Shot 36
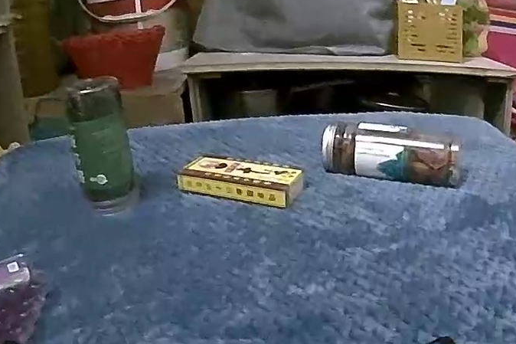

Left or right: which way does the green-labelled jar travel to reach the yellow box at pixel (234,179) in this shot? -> right
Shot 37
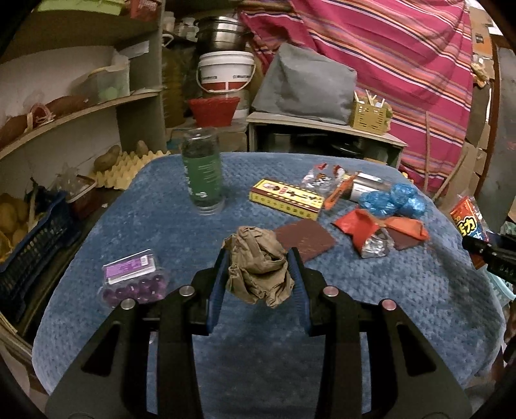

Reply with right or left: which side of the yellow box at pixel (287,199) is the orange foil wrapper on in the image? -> right
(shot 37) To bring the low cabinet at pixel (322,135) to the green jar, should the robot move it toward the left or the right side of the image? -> left
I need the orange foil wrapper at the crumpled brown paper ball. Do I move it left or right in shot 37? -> left
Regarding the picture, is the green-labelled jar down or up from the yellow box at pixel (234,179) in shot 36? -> up
